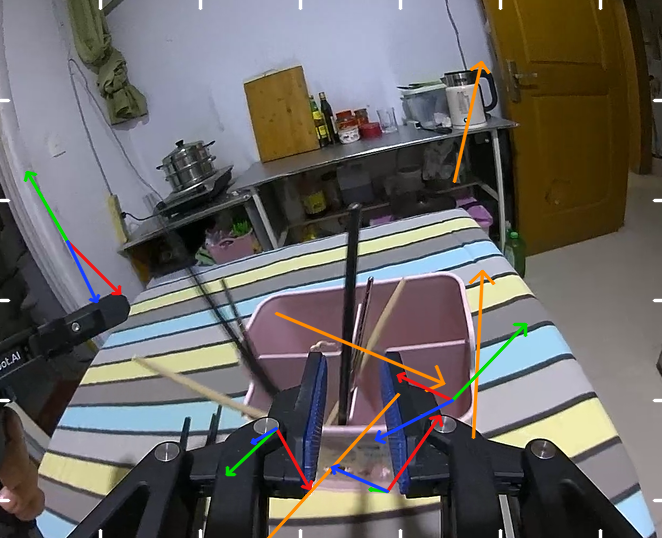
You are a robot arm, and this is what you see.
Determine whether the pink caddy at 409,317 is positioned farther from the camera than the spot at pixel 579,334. No
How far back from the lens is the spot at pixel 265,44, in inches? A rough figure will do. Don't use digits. Fifty-three inches
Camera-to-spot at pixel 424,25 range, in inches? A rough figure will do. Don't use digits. Fifty inches
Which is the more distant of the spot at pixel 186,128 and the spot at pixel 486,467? The spot at pixel 186,128
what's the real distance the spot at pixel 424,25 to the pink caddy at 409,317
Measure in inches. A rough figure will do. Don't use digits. Sixty-six inches
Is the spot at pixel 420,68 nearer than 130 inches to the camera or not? Yes
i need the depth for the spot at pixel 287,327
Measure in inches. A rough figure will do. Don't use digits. Ten inches
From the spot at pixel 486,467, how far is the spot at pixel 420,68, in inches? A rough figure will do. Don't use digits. Sixty-eight inches
